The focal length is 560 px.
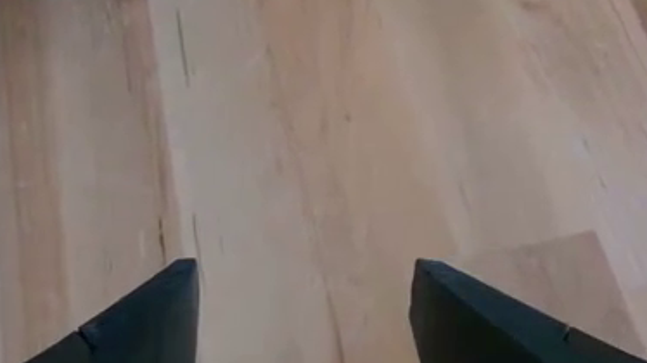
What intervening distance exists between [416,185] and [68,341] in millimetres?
146

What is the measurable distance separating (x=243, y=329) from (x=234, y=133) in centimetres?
7.1

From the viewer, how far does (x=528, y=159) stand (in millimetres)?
200

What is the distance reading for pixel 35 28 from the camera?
22.9 cm

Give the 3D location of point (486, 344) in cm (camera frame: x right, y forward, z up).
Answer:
(2.2, 8.1, -2.3)

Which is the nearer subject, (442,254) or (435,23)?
(442,254)

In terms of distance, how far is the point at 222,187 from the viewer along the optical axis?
0.201 m

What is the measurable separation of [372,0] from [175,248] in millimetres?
121

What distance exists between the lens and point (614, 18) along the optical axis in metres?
0.217

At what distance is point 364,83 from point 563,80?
0.069 meters

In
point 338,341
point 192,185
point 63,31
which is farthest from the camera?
point 63,31

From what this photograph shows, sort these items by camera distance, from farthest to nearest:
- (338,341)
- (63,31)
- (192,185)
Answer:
(63,31), (192,185), (338,341)

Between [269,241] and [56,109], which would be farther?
[56,109]

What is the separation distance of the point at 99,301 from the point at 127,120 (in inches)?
2.75

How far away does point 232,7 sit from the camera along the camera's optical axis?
0.744 feet

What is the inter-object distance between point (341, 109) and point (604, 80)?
9.2 cm

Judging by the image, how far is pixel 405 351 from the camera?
0.589 ft

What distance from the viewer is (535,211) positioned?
19.3 cm

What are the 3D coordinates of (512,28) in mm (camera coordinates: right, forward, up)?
(69, 217, 56)

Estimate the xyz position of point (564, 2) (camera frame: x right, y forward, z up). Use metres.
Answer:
(0.088, 0.220, 0.066)

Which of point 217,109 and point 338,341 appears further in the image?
point 217,109

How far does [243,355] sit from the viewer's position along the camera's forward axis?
0.593 ft

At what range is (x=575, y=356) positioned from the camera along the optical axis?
0.236 ft
